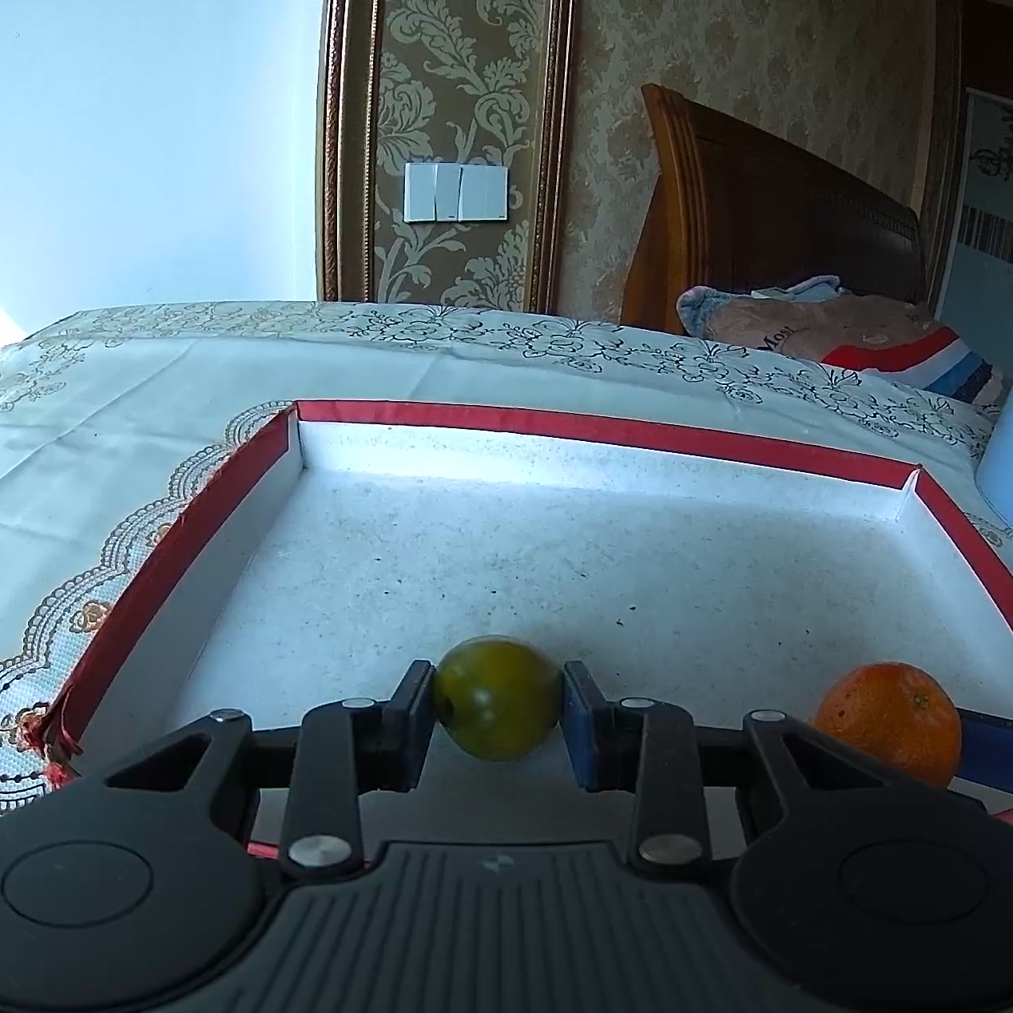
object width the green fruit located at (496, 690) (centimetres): 3.2
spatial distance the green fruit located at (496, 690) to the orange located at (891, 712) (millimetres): 99
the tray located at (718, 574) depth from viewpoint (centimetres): 22.7
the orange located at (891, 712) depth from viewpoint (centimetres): 11.8
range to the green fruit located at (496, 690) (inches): 5.4
